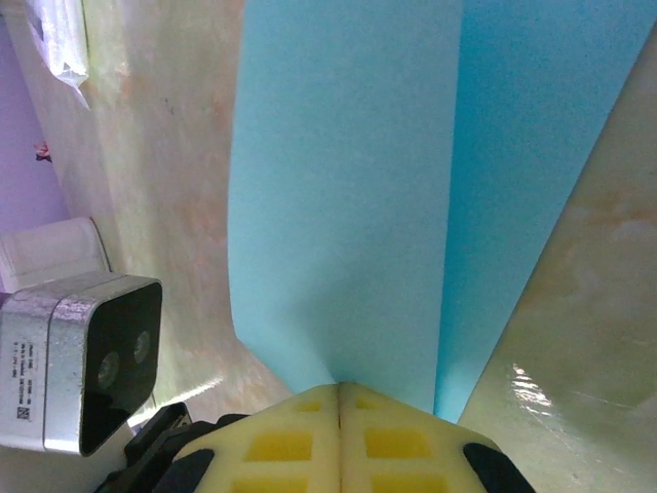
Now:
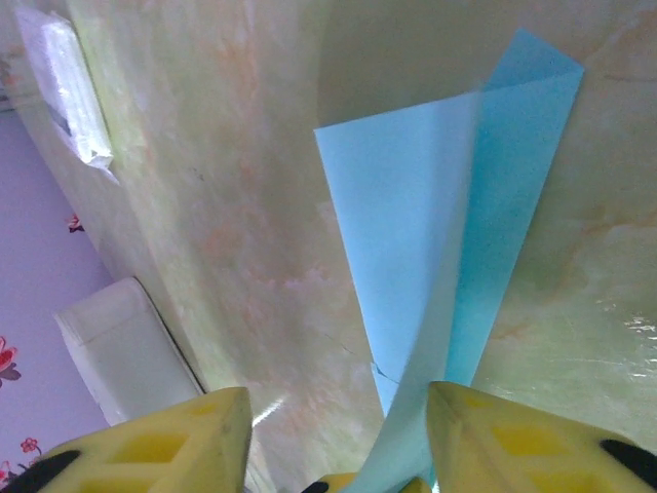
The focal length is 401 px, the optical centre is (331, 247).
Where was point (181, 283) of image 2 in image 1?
[133, 231]
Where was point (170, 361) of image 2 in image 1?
hidden
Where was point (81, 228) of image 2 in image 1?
[49, 158]
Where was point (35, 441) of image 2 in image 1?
out of view
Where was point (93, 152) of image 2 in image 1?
[66, 65]
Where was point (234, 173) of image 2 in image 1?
[205, 108]
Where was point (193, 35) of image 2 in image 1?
out of view
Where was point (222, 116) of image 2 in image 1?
[204, 38]
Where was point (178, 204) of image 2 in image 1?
[143, 140]
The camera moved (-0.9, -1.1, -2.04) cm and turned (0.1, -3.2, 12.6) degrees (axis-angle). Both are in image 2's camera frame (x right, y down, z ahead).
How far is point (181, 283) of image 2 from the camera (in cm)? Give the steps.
Same point in image 1: (133, 231)
Lens distortion: small
Without the rotation = (133, 231) rotated by (-0.1, 3.2, -12.6) degrees = (161, 272)
Parallax in x = 161 − 181 = -20 px
Pixels from centre = 161 − 331 = -170 px
Depth = (focal length × move right − pixels from centre × move ahead) ÷ parallax = (401 × (-0.9) − (-170) × (-2.04)) ÷ (-20) = (-360.9 − 346.8) ÷ (-20) = -707.7 ÷ (-20) = 35.4 cm
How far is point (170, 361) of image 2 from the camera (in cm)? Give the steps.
Same point in image 1: hidden, so can't triangulate
Depth by eye ≈ 47.6 cm
